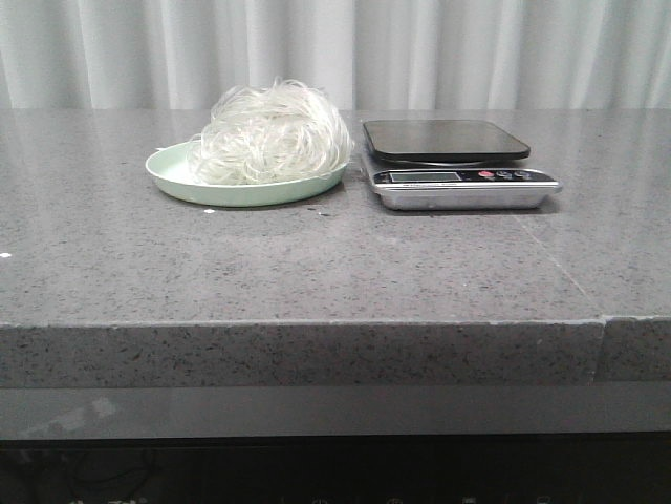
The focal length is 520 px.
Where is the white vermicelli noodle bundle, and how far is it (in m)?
(282, 130), 0.414 m
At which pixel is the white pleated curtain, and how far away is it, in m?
(56, 55), 0.865 m
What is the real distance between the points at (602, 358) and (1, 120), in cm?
105.6
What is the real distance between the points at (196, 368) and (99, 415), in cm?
8.1
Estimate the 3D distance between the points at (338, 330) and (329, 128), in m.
0.24
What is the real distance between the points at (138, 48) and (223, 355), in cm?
77.1
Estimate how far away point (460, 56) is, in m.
0.89
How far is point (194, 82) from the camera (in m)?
0.84
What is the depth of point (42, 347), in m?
0.26
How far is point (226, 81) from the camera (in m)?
0.91
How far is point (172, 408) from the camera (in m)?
0.30
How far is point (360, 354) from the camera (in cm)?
26.6
